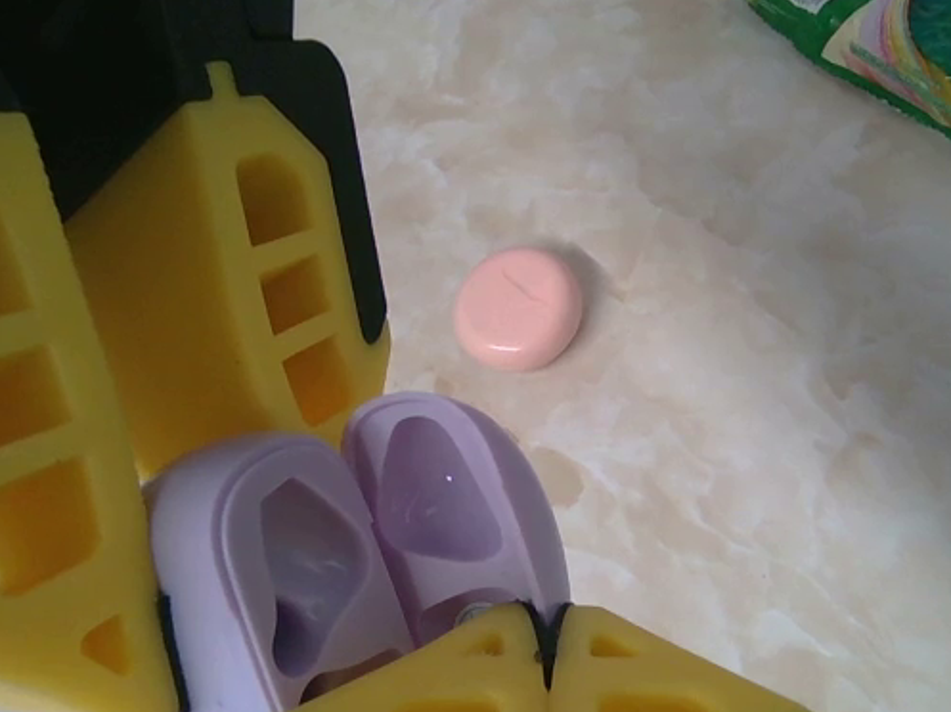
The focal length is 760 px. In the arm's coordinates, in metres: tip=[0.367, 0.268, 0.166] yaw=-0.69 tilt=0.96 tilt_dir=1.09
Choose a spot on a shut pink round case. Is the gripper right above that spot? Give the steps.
Shut pink round case: at (521, 307)
Where the gripper would land: (692, 708)
Offset right in the image ≈ -0.047 m
Offset up in the image ≈ 0.134 m
Image right, in the arm's axes = (cos(yaw), sin(yaw)) = (cos(-0.69), sin(-0.69)) = (0.771, -0.637)
Image up, in the arm's axes = (-sin(yaw), cos(yaw)) = (0.637, 0.771)
Move = offset right * image right + offset up * image up = -0.047 * (0.771, -0.637) + 0.134 * (0.637, 0.771) = (0.049, 0.133) m
New position = tip + move = (0.367, 0.268) + (0.049, 0.133) = (0.416, 0.401) m
Distance to move = sqrt(0.049^2 + 0.133^2) = 0.142 m
Lined up (within 0.02 m)? 0.142 >= 0.02, so no
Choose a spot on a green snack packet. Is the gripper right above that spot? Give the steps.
Green snack packet: at (950, 14)
Where the gripper would land: (692, 708)
Offset right in the image ≈ 0.116 m
Offset up in the image ≈ 0.220 m
Image right, in the arm's axes = (cos(yaw), sin(yaw)) = (cos(-0.69), sin(-0.69)) = (0.771, -0.637)
Image up, in the arm's axes = (-sin(yaw), cos(yaw)) = (0.637, 0.771)
Move = offset right * image right + offset up * image up = 0.116 * (0.771, -0.637) + 0.220 * (0.637, 0.771) = (0.230, 0.096) m
New position = tip + move = (0.367, 0.268) + (0.230, 0.096) = (0.597, 0.364) m
Distance to move = sqrt(0.230^2 + 0.096^2) = 0.249 m
Lined up (within 0.02 m)? 0.249 >= 0.02, so no
